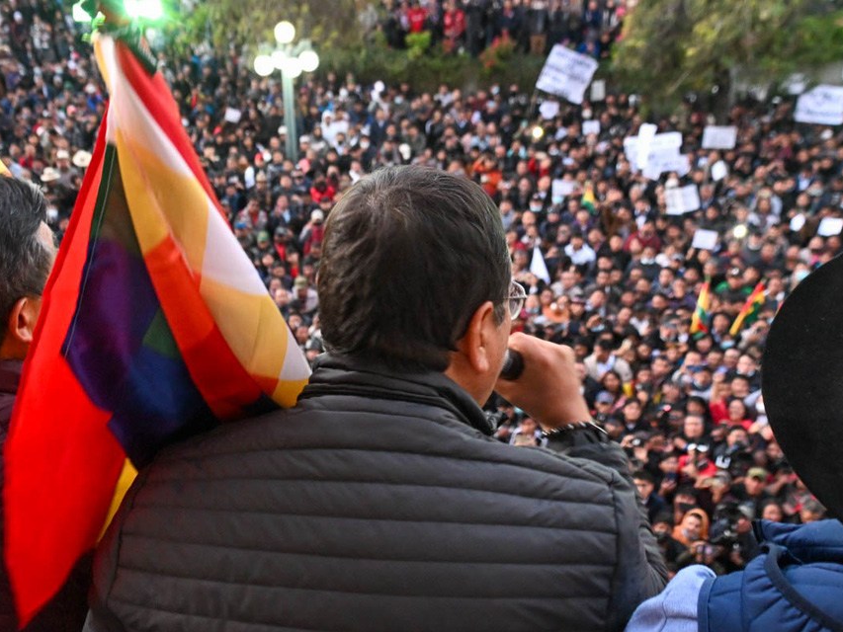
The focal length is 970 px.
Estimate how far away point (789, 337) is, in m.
0.870
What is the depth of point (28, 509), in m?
0.914
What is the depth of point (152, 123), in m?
0.918
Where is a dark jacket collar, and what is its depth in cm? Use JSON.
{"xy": [392, 387], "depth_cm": 90.2}
